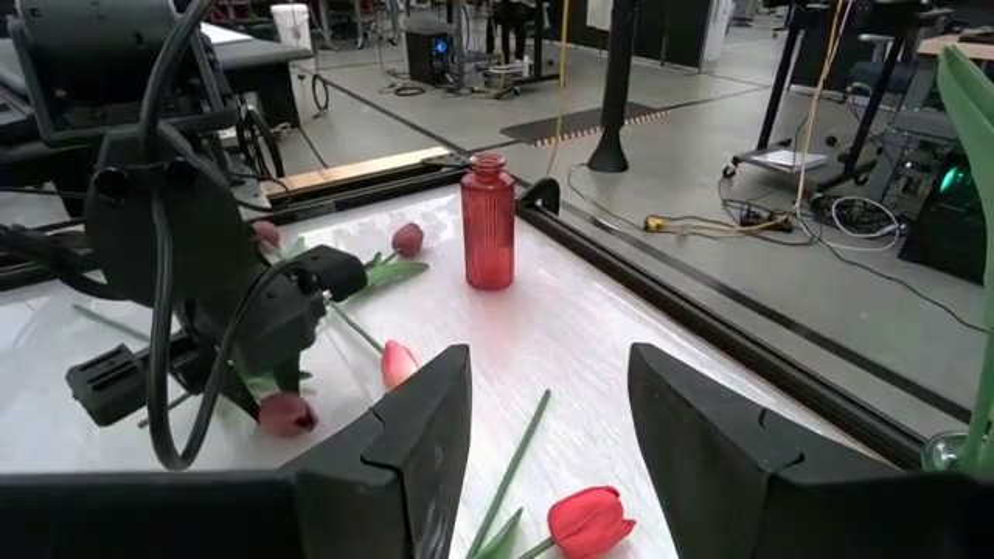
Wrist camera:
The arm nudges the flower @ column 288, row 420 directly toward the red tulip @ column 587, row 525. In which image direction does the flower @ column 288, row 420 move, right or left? right
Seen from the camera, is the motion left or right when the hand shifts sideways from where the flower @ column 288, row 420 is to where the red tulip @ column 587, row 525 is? right
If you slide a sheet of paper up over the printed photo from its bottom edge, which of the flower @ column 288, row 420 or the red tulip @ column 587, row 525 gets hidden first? the red tulip
